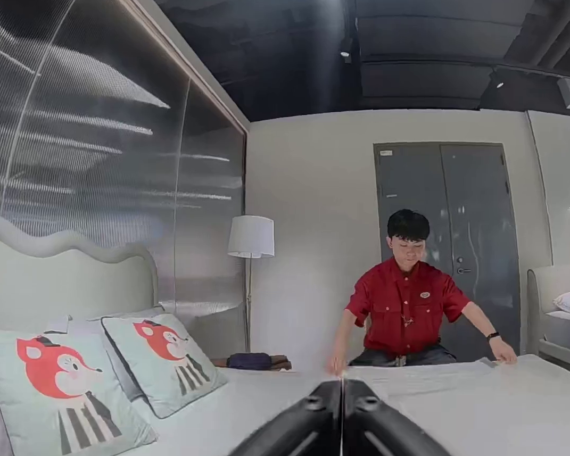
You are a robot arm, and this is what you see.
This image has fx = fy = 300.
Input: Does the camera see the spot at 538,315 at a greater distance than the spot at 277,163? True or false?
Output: false
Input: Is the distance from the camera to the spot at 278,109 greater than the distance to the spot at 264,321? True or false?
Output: true
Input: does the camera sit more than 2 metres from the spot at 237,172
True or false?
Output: true
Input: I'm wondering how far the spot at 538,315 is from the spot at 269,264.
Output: Estimated: 2.76 metres.
